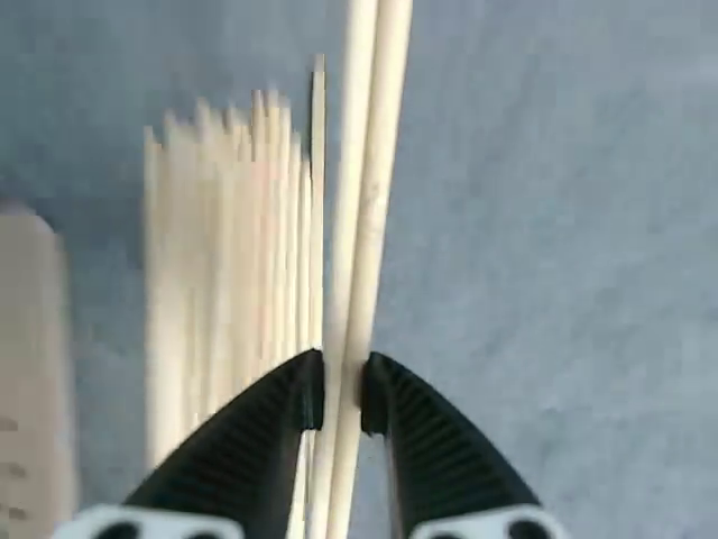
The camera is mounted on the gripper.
Compute the depth of pixel column 121, row 226 in camera coordinates. It's roughly 22.1cm from the lens.
What depth would a depth sensor at the camera report for pixel column 61, row 99? It's 21.9cm away.
What's the range from the camera to pixel column 33, row 80? 21.8cm from the camera.
